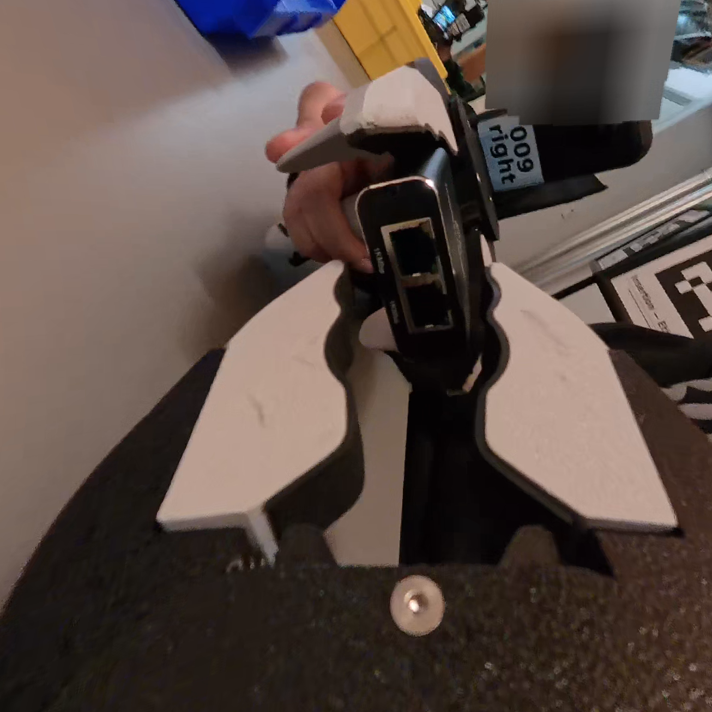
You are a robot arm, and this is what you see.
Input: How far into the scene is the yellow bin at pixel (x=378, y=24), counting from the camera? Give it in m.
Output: 0.612 meters
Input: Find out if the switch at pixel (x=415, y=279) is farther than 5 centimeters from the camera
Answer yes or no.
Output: yes
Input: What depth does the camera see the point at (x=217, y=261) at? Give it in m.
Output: 0.222 meters
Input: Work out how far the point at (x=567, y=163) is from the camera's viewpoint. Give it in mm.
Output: 200 millimeters
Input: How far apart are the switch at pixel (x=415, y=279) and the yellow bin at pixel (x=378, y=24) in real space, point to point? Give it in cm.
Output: 69.4 centimeters
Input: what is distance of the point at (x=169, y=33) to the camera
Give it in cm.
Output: 25.9 centimeters
